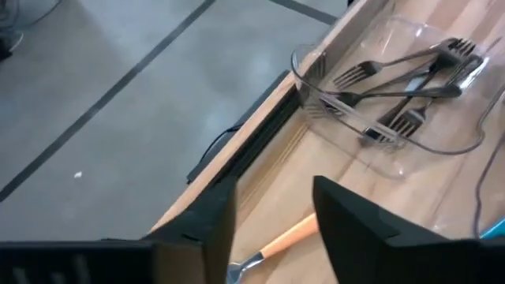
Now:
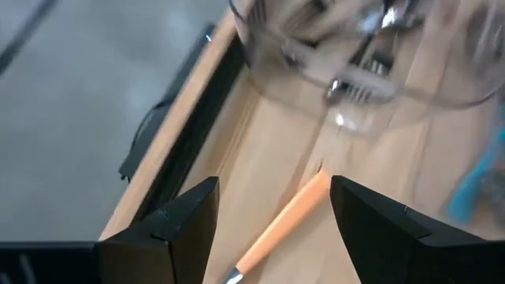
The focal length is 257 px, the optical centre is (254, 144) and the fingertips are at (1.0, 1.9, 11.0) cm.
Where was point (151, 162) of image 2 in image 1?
[210, 171]
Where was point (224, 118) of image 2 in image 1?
[276, 142]
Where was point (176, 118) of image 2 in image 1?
[240, 137]
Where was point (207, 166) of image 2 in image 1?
[253, 176]
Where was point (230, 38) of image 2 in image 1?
[292, 86]
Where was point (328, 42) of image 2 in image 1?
[371, 98]
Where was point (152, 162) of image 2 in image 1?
[210, 171]
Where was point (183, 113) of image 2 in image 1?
[246, 134]
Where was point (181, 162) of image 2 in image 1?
[236, 170]
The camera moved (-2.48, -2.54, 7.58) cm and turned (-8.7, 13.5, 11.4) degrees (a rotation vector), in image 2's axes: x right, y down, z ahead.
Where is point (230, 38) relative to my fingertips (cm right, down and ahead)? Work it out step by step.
Match in image 1: (292, 86)
Lens distortion: small, but the parallax is too slight for a reliable depth
Estimated depth: about 24.9 cm
Right of the camera = (x - centre x) * depth / focal length = (230 - 254) * 24.9 / 257 = -2.3 cm
Down from the camera = (y - centre y) * depth / focal length = (38 - 144) * 24.9 / 257 = -10.3 cm
From the fingertips = (right, down, depth) - fingertips = (-2.3, -10.3, 24.9) - (1.0, 1.9, 11.0) = (-3.3, -12.2, 13.9) cm
Between the fingers? no
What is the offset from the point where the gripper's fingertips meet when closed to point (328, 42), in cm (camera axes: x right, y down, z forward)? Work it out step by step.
Match in image 1: (371, 98)
Lens distortion: small
Corrected for the turn = (371, 98) rotated by (8.7, -13.5, -11.4) degrees = (293, 45)
Disparity in x = 293 - 328 = -35 px
Pixels from centre = 293 - 254 = 39 px
Depth = (focal length * move right - pixels from centre * move ahead) / disparity = (257 * (-2.48) - 39 * 7.58) / (-35) = (-637.36 - 295.62) / (-35) = -932.98 / (-35) = 26.7 cm
Right of the camera: about 7.8 cm
Down from the camera: about -10.7 cm
From the fingertips = (right, down, depth) - fingertips = (7.8, -10.7, 26.7) - (1.0, 1.9, 11.0) = (6.8, -12.6, 15.7) cm
Between the fingers? no
